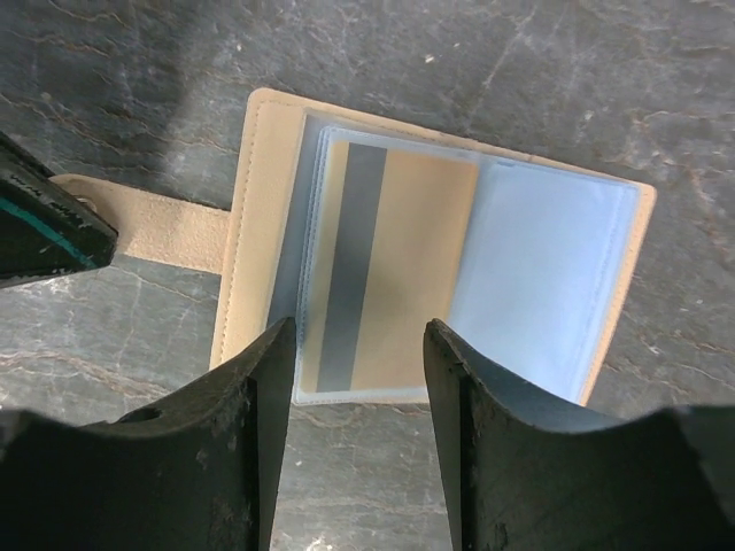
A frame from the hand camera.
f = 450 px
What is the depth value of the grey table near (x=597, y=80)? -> About 6.6 in from the camera.
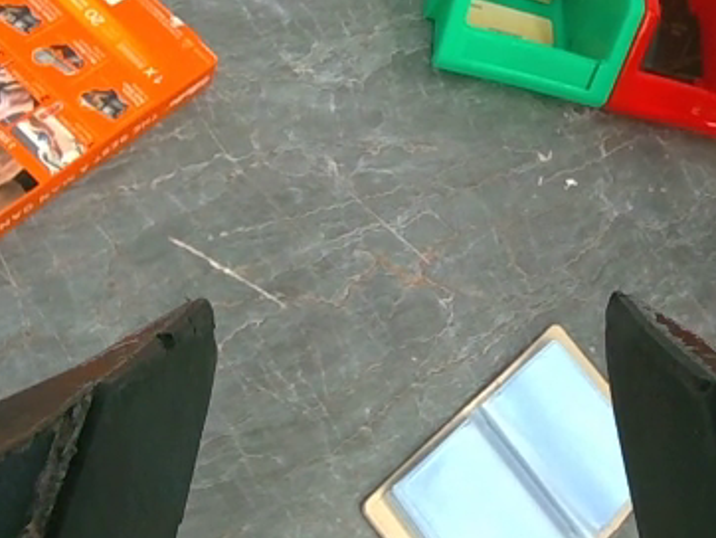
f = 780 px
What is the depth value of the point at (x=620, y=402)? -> About 5.6 in from the camera.
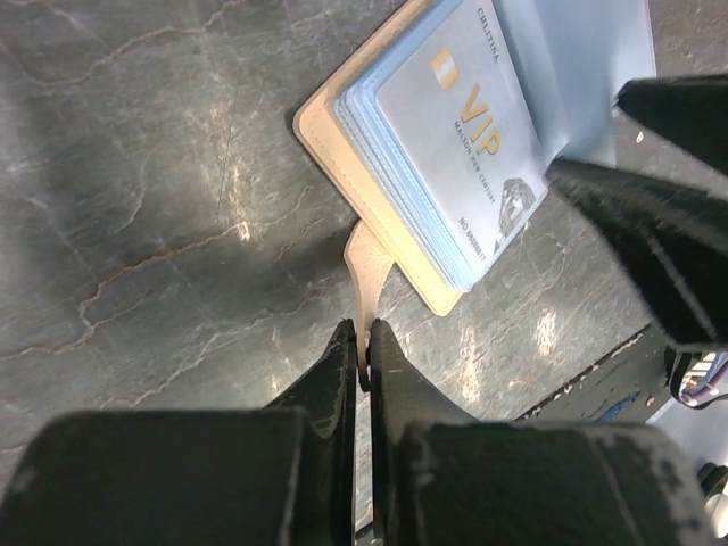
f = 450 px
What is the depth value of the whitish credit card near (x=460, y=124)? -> About 5.9 in from the camera.
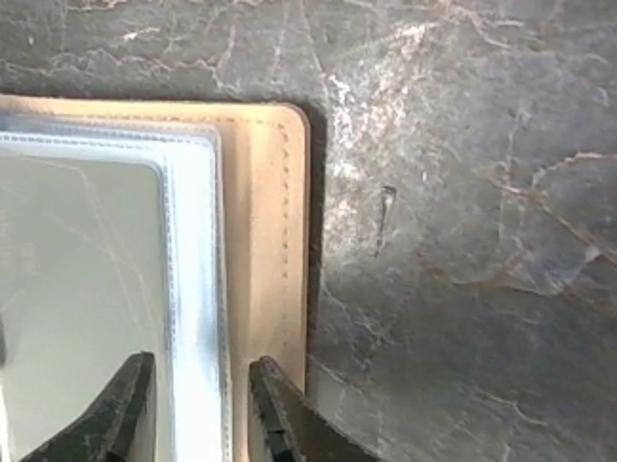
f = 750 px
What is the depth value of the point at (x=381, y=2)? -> About 5.2 in from the camera.
